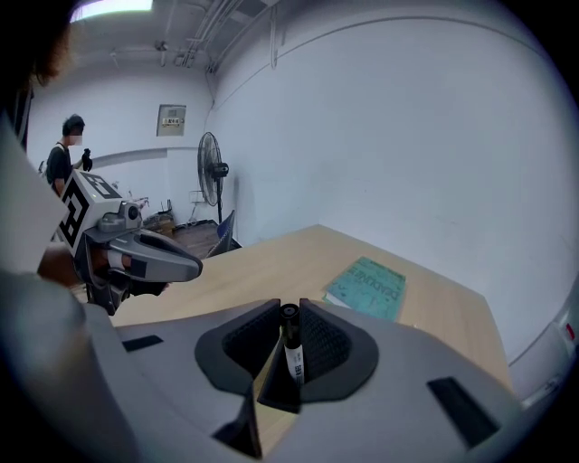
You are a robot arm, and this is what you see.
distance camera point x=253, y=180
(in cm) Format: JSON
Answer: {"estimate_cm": 119.4}
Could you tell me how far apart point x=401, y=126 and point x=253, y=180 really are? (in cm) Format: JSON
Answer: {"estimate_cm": 113.6}
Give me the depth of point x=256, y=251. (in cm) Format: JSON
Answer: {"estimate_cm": 48.7}
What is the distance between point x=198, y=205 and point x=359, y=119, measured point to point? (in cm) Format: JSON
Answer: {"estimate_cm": 263.0}
